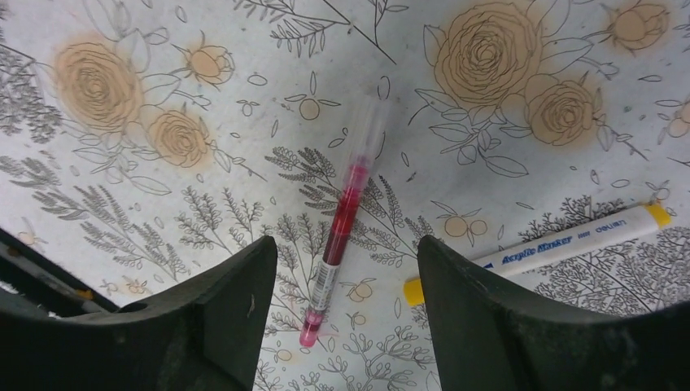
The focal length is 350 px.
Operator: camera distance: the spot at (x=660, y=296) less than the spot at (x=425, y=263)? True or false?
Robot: False
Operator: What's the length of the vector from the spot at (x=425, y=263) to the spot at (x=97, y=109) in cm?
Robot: About 16.4 cm
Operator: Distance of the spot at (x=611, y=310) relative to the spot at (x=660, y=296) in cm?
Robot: About 2.3 cm
